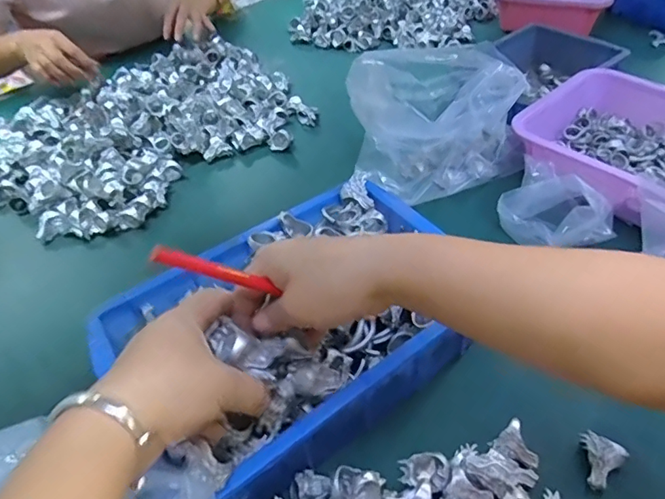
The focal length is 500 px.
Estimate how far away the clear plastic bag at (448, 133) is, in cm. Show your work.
Edges: (346, 84), (527, 84)
Real size ≈ 23.6 cm
Apparent size = 527 − 346 = 181 px
Depth = focal length × real size ÷ apparent size = 500 × 23.6 ÷ 181 = 65.2 cm
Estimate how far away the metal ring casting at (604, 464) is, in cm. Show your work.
Edges: (595, 432), (595, 491)
Real size ≈ 4.6 cm
Apparent size = 491 − 432 = 59 px
Depth = focal length × real size ÷ apparent size = 500 × 4.6 ÷ 59 = 39.0 cm
